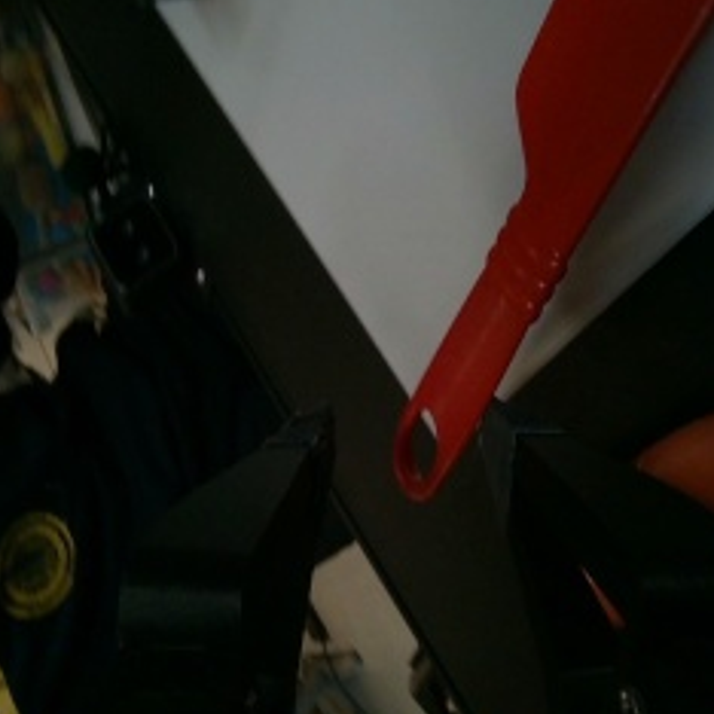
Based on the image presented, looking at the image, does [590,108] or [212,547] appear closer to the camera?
[212,547]

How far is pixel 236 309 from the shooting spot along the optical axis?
28.8 centimetres

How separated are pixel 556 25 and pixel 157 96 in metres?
0.23

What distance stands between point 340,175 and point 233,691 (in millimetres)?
161

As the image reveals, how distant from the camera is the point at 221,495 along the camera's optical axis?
3.66 inches

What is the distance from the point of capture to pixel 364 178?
0.19 meters

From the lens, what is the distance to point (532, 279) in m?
0.11

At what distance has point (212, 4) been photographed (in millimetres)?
216

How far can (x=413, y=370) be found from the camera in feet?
0.69

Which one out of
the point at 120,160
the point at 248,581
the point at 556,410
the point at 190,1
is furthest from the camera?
the point at 120,160

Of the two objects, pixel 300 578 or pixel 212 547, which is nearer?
pixel 212 547

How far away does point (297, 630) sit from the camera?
109mm

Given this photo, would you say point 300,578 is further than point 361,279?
No

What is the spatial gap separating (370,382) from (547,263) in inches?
5.29

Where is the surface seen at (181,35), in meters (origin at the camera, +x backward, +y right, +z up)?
(-0.237, -0.086, 0.119)

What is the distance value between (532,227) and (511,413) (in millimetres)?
37

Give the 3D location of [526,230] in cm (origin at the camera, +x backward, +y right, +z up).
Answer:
(-10.9, 3.9, 2.2)

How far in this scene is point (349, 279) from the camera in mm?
217

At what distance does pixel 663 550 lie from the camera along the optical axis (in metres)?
0.07

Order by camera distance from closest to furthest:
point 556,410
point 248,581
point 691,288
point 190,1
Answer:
1. point 248,581
2. point 691,288
3. point 556,410
4. point 190,1

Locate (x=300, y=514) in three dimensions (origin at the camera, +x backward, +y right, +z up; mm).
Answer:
(-113, -13, -28)

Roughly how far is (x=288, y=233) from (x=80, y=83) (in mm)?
199

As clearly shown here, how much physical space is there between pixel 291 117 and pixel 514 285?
13.4 centimetres
